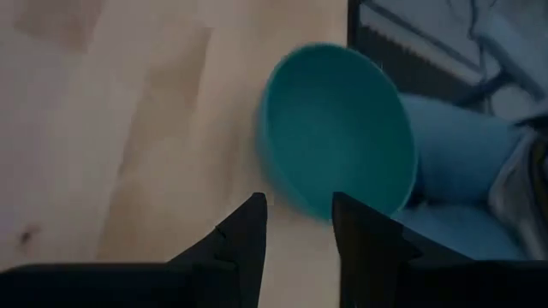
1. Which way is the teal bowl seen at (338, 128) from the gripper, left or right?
right
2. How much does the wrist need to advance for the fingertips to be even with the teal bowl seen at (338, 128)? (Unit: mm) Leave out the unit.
189
